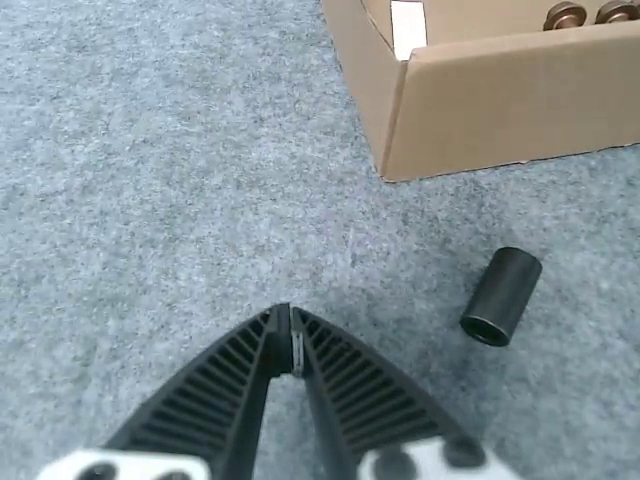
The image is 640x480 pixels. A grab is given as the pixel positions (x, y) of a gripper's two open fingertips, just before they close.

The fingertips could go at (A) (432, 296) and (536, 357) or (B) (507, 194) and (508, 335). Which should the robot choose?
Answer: A

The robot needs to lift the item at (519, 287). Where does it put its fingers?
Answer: [[448, 271], [547, 327]]

